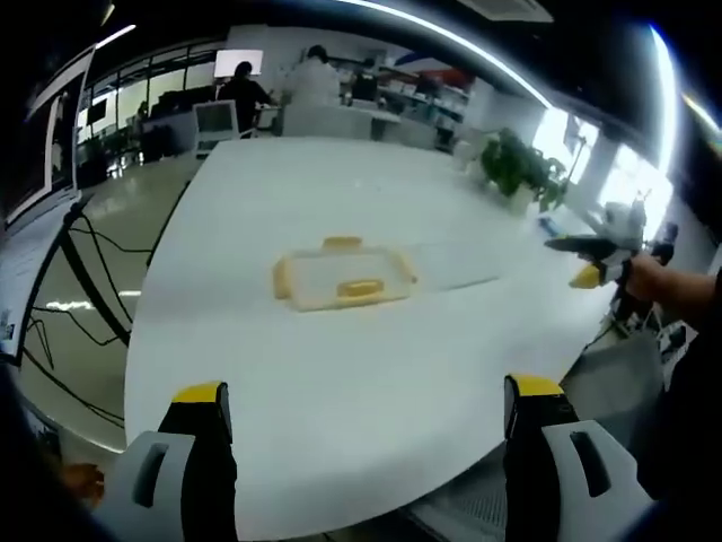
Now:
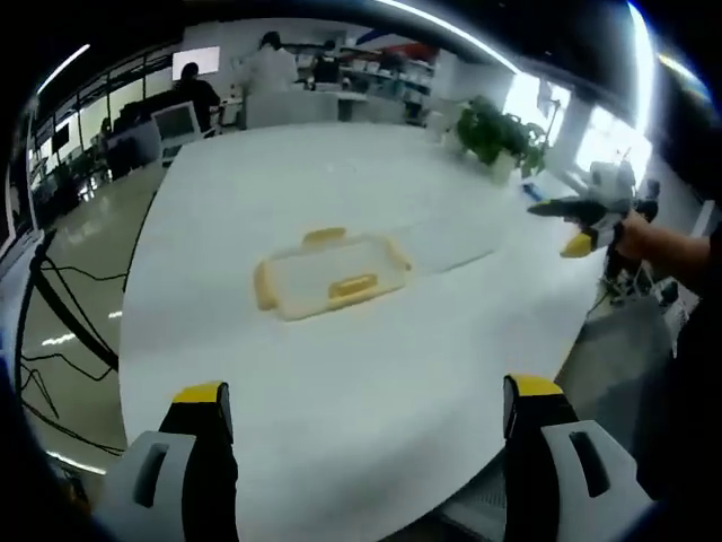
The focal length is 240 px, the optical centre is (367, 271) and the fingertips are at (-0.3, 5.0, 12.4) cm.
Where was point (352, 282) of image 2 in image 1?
[360, 285]
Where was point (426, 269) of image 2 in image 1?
[434, 285]
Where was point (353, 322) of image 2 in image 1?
[360, 323]
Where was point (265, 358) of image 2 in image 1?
[273, 341]
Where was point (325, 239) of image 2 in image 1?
[343, 246]
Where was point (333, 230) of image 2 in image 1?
[351, 239]
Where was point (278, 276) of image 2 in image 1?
[296, 272]
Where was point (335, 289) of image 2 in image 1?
[344, 289]
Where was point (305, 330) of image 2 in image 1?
[314, 323]
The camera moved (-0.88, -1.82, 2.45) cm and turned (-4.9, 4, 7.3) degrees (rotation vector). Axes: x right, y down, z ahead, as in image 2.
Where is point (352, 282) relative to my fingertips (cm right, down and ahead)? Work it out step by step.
Same point in image 1: (360, 285)
Lens distortion: small
With the camera's turn undone = (360, 285) rotated by (4.9, -4, -7.3) degrees = (344, 266)
Disparity in y = 266 − 282 = -16 px
Pixels from centre = 266 − 271 = -5 px
Depth = (focal length × move down − pixels from centre × move ahead) ÷ disparity = (240 × (-1.82) − (-5) × 2.45) ÷ (-16) = (-436.8 − (-12.25)) ÷ (-16) = -424.55 ÷ (-16) = 26.5 cm
Right of the camera = (x − centre x) × depth ÷ focal length = (352 − 367) × 26.5 ÷ 240 = -1.7 cm
Down from the camera = (y − centre y) × depth ÷ focal length = (282 − 271) × 26.5 ÷ 240 = 1.2 cm
From the fingertips = (right, down, depth) − fingertips = (-1.7, 1.2, 26.5) − (-0.3, 5.0, 12.4) = (-1.4, -3.8, 14.1) cm
Between the fingers? no
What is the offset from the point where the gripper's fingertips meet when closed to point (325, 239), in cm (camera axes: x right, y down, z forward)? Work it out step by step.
Same point in image 1: (343, 246)
Lens distortion: small
With the camera's turn undone = (343, 246) rotated by (4.9, -4, -7.3) degrees = (321, 229)
Disparity in y = 229 − 239 = -10 px
Pixels from centre = 229 − 271 = -42 px
Depth = (focal length × move down − pixels from centre × move ahead) ÷ disparity = (240 × (-1.82) − (-42) × 2.45) ÷ (-10) = (-436.8 − (-102.9)) ÷ (-10) = -333.9 ÷ (-10) = 33.4 cm
Right of the camera ≈ -6.0 cm
Down from the camera ≈ -4.4 cm
From the fingertips = (right, down, depth) − fingertips = (-6.0, -4.4, 33.4) − (-0.3, 5.0, 12.4) = (-5.7, -9.4, 21.0) cm
Between the fingers? no
